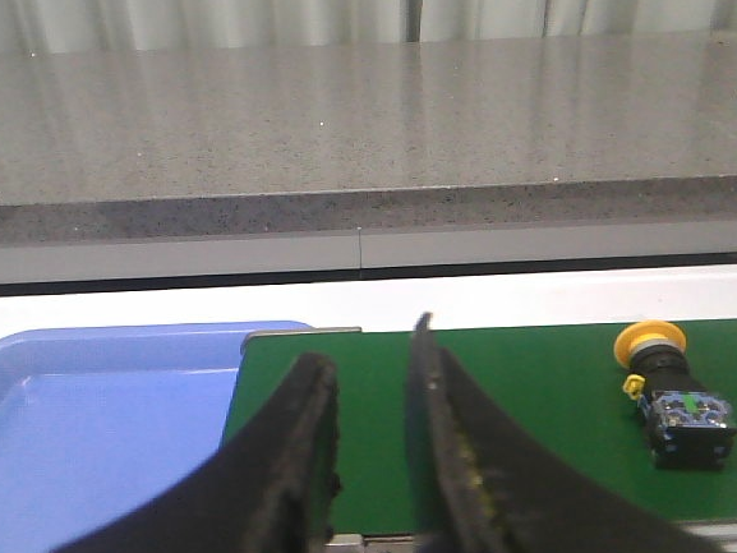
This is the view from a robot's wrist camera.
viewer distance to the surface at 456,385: 96 mm.
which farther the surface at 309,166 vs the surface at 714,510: The surface at 309,166.
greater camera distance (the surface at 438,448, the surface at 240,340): The surface at 240,340.
